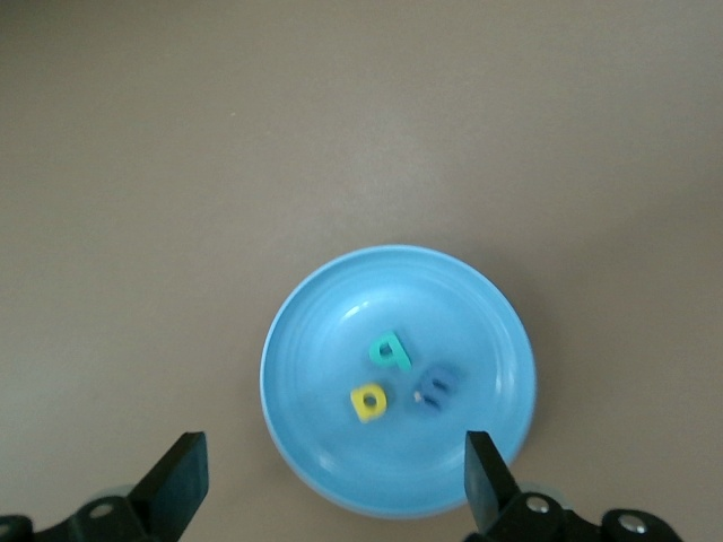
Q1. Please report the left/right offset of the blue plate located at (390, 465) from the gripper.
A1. Right by 0.029 m.

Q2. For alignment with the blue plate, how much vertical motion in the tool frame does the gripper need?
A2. Down by 0.096 m.

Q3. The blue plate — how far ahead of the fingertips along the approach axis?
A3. 0.159 m.

